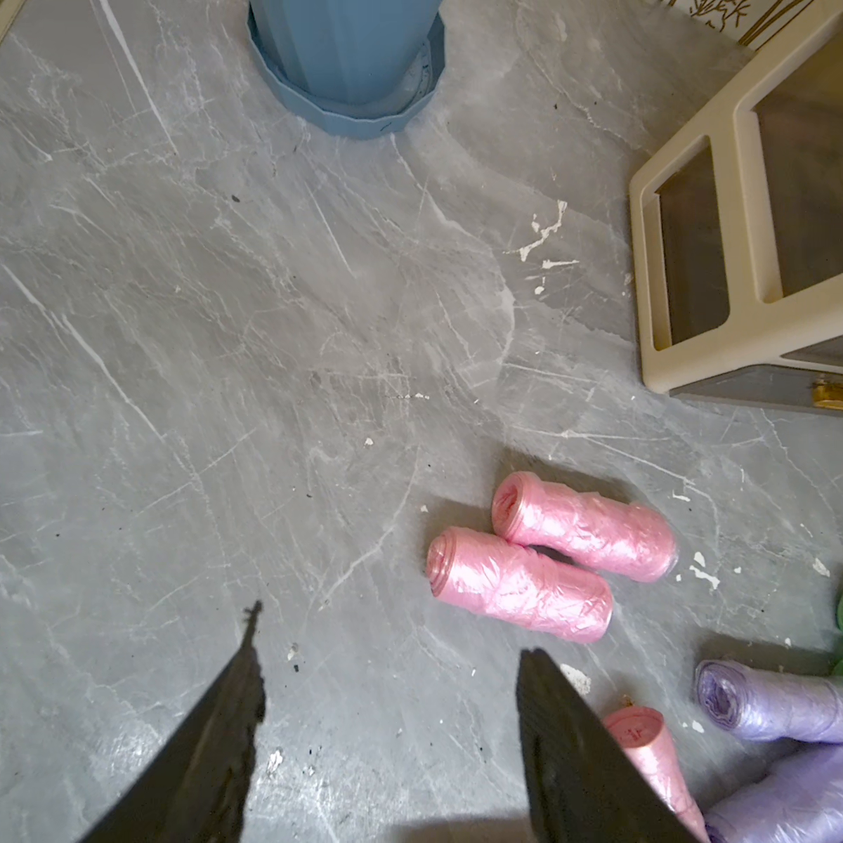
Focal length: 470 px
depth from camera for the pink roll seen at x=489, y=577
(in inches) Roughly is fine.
10 in.
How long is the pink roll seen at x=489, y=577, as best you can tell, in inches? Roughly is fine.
4 in.
